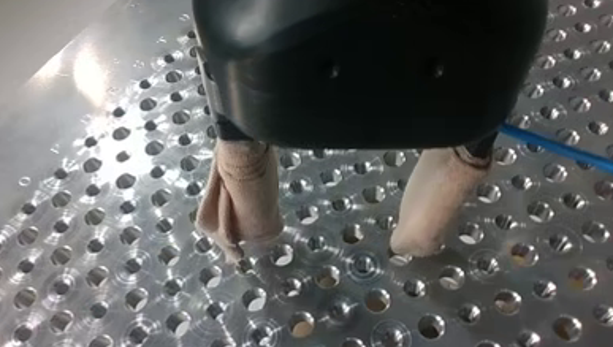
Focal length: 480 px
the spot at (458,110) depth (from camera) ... 0.088 metres
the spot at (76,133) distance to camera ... 0.233 metres
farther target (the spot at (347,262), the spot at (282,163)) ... The spot at (282,163)
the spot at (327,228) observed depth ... 0.190 metres
